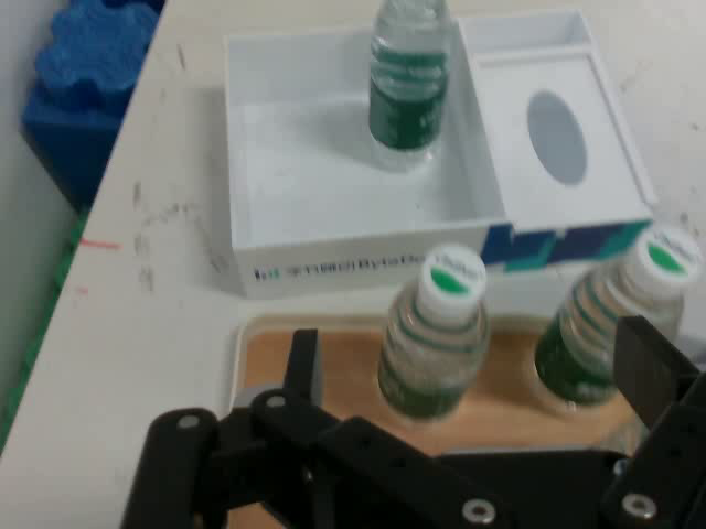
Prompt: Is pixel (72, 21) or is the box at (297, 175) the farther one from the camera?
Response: pixel (72, 21)

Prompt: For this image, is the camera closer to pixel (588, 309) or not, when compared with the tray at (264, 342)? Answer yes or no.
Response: yes

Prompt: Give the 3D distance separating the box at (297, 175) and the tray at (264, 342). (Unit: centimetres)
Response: roughly 15.4 cm

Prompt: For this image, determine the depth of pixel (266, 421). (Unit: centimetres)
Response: roughly 13.0 cm

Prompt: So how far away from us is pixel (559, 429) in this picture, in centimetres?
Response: roughly 46.4 cm

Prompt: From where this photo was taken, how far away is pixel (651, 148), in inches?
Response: roughly 23.8 in

